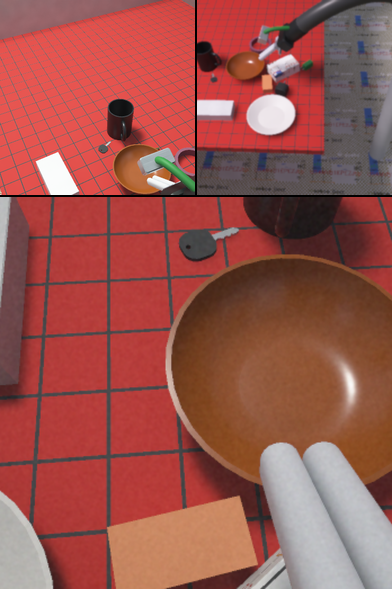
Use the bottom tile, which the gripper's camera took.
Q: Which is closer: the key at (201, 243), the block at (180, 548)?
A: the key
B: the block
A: B
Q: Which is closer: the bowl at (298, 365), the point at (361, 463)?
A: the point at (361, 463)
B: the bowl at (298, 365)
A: A
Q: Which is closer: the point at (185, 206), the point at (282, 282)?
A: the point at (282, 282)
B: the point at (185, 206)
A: A
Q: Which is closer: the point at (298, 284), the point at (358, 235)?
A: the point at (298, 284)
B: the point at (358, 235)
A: A
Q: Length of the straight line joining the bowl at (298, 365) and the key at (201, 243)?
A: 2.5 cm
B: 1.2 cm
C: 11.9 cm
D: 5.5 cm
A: C
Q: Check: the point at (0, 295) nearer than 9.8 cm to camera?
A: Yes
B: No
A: B
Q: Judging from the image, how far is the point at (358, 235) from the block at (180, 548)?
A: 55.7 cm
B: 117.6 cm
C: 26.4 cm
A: C
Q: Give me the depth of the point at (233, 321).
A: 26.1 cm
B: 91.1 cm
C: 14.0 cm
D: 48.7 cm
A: A
